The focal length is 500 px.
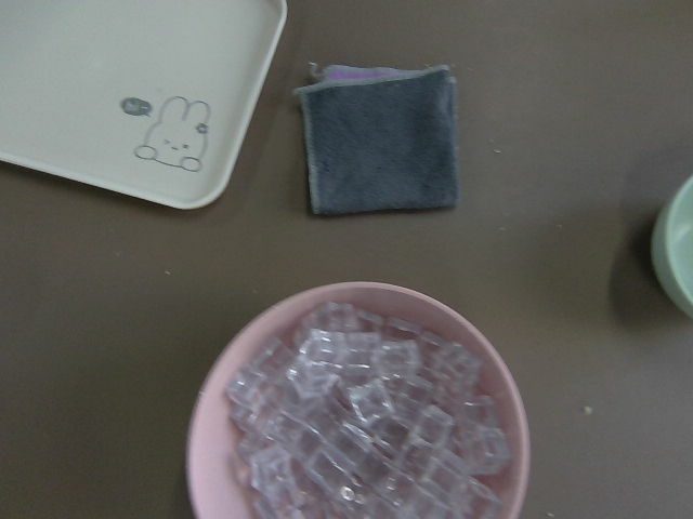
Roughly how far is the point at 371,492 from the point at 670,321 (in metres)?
0.27

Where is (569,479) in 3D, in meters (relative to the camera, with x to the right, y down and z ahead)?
(0.168, 0.168, 0.379)

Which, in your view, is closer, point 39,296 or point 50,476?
point 50,476

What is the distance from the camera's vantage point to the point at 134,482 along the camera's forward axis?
0.39 metres

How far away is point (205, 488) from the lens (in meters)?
0.31

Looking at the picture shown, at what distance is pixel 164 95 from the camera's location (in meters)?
0.44

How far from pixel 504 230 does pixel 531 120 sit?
10.2 cm

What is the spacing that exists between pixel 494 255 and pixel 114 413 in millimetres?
329

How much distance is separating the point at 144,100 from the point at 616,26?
0.42 m

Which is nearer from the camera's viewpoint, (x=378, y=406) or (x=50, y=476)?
(x=378, y=406)

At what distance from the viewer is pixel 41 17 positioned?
457 mm

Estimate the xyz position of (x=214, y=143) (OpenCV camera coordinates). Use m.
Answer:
(-0.114, -0.099, 0.431)

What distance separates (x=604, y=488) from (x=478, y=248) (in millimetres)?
205

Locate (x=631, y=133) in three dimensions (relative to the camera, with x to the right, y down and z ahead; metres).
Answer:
(0.242, -0.106, 0.427)

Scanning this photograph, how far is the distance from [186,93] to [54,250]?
17.4cm

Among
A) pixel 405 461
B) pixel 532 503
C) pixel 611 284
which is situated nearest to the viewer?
pixel 405 461

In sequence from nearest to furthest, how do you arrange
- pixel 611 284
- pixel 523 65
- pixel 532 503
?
1. pixel 532 503
2. pixel 611 284
3. pixel 523 65

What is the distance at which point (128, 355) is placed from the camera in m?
0.40

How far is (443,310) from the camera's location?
304mm

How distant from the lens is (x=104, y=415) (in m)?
0.39

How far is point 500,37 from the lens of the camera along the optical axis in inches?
17.51

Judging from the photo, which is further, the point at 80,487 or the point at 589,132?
the point at 589,132

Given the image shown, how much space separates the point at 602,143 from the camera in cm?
42.6
